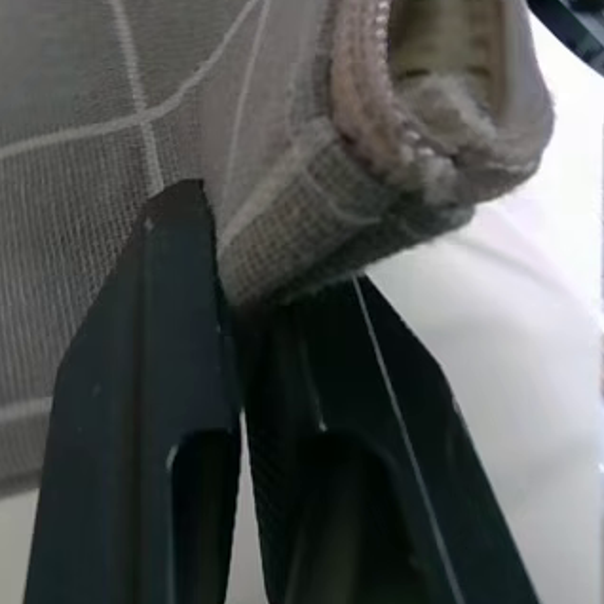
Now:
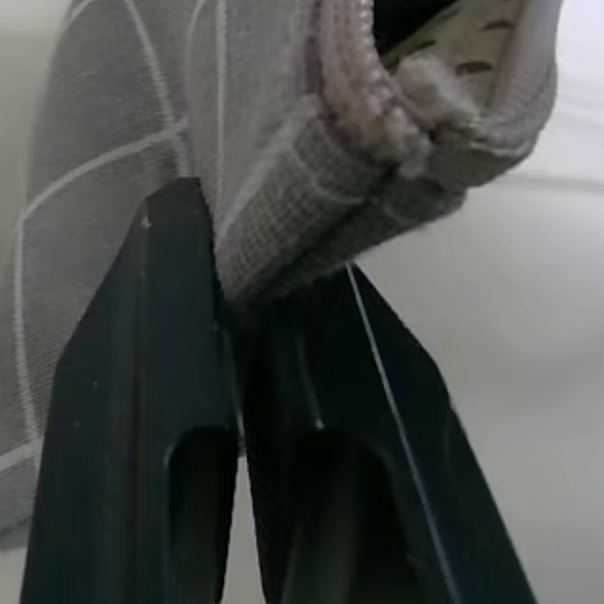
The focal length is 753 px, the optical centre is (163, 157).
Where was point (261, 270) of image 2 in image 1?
on the gripper
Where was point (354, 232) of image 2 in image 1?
on the gripper
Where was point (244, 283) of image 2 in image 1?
on the gripper
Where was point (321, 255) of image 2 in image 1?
on the gripper
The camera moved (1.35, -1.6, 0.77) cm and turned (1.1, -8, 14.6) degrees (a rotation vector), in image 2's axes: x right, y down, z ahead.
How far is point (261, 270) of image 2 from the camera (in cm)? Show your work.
Same point in image 1: it moves with the camera, so can't triangulate
Depth ≈ 6.7 cm
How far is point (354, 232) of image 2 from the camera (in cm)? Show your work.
Same point in image 1: it moves with the camera, so can't triangulate
Depth ≈ 6.3 cm
